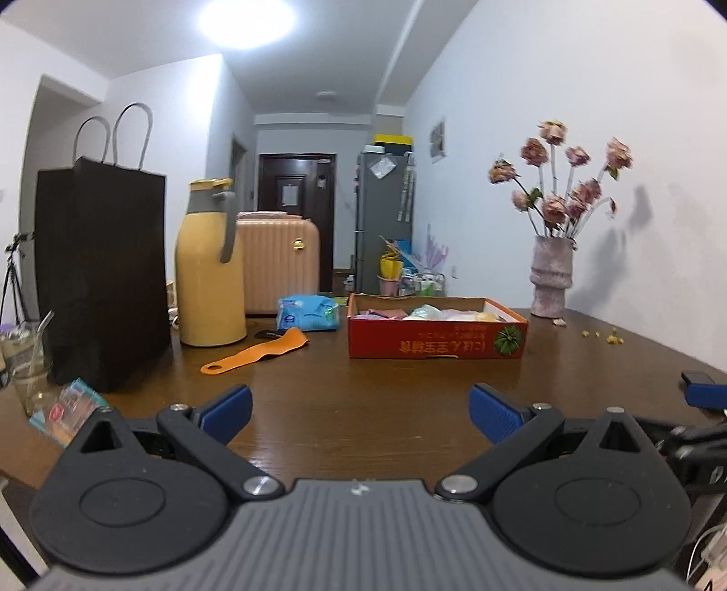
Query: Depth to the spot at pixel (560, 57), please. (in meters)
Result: 0.905 meters.
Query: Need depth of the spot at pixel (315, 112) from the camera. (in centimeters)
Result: 433.4 centimeters.
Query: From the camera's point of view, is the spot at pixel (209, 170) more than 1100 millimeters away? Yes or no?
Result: Yes.
